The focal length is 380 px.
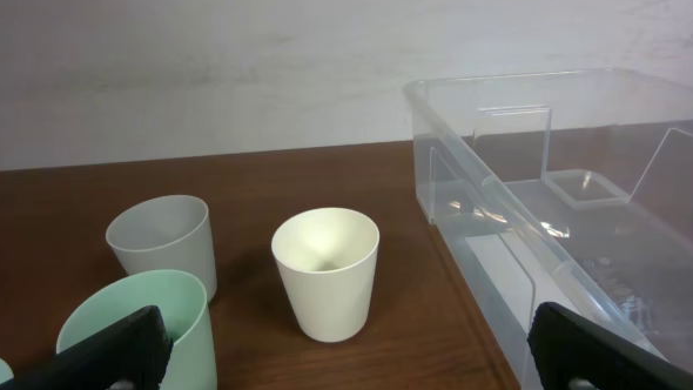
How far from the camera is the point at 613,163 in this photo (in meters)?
0.432

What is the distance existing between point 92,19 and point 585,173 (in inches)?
26.68

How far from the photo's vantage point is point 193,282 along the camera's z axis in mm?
245

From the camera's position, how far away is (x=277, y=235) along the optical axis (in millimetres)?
281

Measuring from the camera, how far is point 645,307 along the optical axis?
307mm

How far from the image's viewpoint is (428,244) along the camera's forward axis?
0.396 metres

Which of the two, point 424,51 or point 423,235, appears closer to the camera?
point 423,235

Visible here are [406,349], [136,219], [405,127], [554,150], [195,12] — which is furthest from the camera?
[405,127]

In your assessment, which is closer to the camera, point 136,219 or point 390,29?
point 136,219

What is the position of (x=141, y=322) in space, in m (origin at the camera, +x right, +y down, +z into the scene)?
(-0.046, 0.028, 0.086)

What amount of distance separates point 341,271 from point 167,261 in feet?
0.436

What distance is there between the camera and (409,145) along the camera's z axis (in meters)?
0.617

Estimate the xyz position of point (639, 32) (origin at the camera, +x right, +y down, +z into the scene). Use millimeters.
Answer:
(457, -254, 576)

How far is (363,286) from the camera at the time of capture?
0.270 meters

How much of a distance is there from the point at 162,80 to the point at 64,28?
136 mm

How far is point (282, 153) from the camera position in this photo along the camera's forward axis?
613 mm

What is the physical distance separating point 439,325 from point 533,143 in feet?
0.890

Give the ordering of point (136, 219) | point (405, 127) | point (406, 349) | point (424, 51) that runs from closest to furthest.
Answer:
point (406, 349) → point (136, 219) → point (424, 51) → point (405, 127)

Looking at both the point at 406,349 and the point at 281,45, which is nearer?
the point at 406,349

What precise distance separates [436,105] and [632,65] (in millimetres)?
419

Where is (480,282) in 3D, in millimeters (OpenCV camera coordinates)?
(110, 72, 311)

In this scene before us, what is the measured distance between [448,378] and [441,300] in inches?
2.95

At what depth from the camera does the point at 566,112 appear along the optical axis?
450mm
